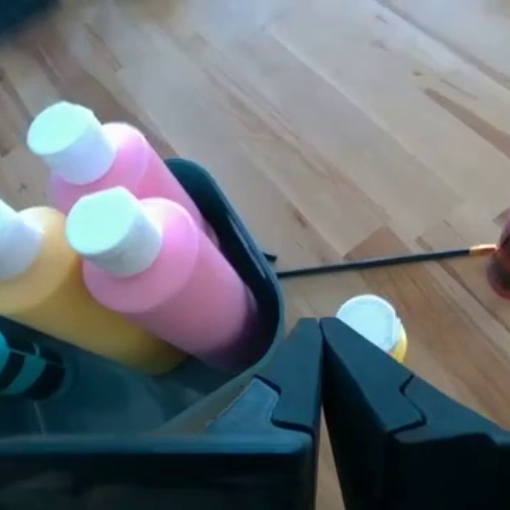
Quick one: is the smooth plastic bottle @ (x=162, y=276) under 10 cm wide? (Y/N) Y.
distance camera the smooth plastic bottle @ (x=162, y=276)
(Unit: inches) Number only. 6.7
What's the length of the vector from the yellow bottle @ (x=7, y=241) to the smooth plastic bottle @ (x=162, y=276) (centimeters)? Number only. 5.9
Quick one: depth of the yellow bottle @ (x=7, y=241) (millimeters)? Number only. 169
